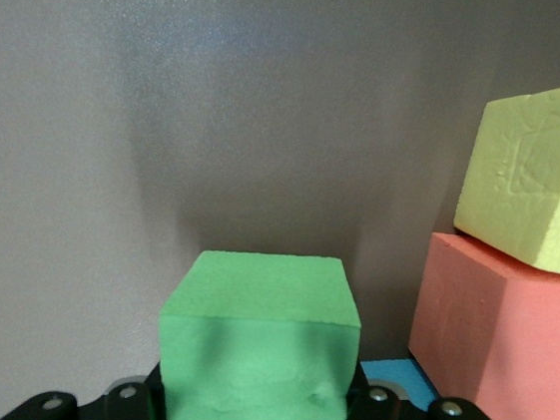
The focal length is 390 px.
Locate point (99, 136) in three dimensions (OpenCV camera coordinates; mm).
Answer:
(-75, -31, 163)

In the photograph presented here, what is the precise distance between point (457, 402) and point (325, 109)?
0.119 meters

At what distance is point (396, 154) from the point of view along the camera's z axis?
17.3 cm

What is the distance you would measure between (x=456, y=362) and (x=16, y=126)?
201 mm

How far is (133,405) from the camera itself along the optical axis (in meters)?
0.106

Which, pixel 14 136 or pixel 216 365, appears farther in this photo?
pixel 14 136

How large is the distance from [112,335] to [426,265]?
0.152 meters

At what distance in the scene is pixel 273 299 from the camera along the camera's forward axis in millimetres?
123

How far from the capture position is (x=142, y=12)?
0.508ft

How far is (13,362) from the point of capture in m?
0.179

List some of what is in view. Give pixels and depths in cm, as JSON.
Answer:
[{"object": "yellow block", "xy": [539, 200], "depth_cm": 12.6}, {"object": "green block", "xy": [256, 349], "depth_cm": 11.3}]

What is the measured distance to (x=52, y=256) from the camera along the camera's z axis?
17.1cm

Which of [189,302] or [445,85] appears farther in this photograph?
[445,85]

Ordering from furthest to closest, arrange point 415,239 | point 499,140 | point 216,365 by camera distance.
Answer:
point 415,239 > point 499,140 > point 216,365

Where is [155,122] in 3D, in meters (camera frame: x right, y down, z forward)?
(-0.052, -0.037, 0.163)

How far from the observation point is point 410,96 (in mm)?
168

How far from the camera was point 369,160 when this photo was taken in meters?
0.172
